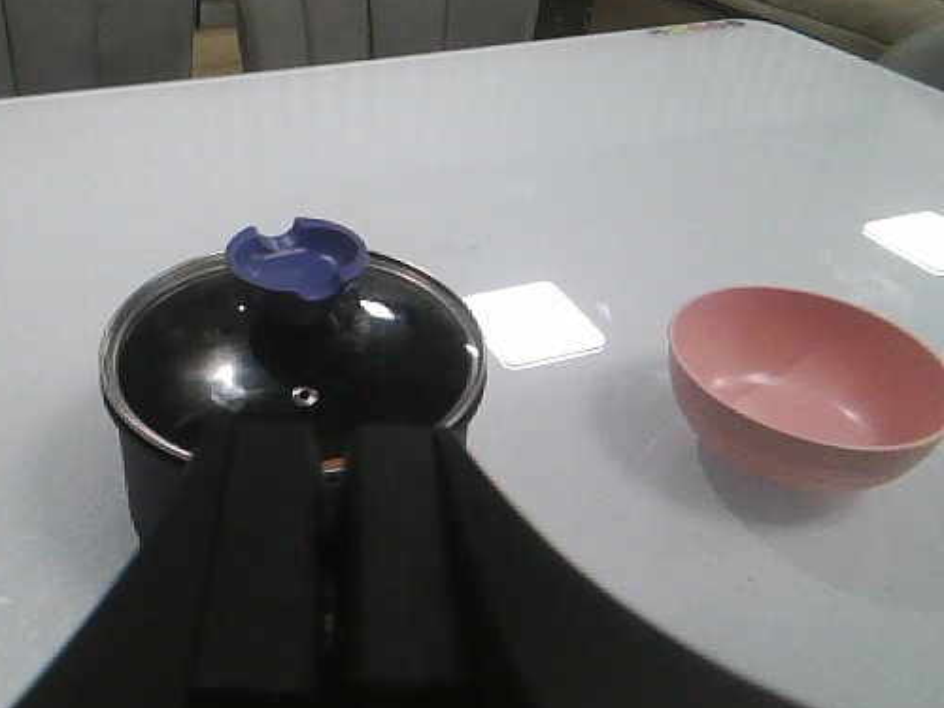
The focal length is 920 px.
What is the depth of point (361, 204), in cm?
72.2
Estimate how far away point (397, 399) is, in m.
0.381
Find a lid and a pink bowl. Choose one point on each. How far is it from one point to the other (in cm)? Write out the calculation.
Lid: pixel (191, 352), depth ≈ 41.0 cm
Pink bowl: pixel (799, 386), depth ≈ 52.7 cm
Difference in the image plane ≈ 32.6 cm
Depth difference = 52.7 − 41.0 = 11.7 cm
Total distance = √(difference in the image plane² + depth difference²) = √(32.6² + 11.7²) = 34.6 cm
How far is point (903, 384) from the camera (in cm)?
47.7
